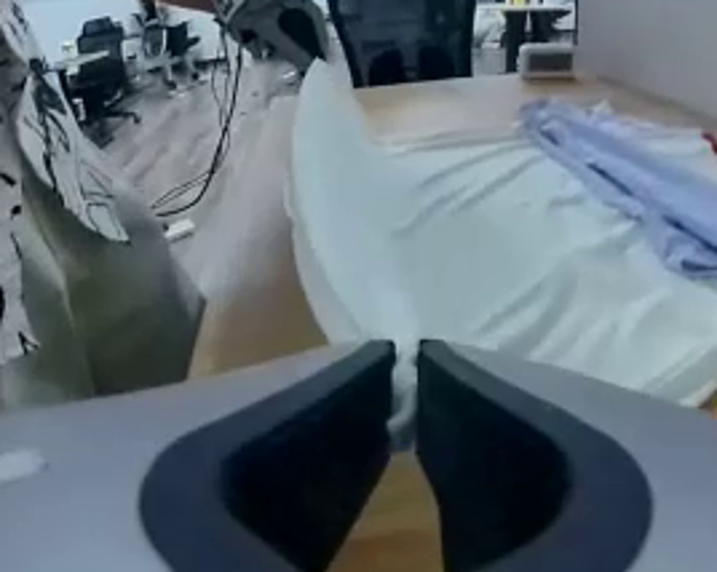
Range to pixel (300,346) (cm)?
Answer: 30.3 cm.
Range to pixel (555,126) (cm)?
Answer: 49.5 cm.
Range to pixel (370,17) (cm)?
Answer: 112.2 cm.
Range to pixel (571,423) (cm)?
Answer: 7.4 cm.
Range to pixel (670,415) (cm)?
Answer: 7.2 cm.
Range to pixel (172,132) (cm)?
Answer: 329.3 cm.
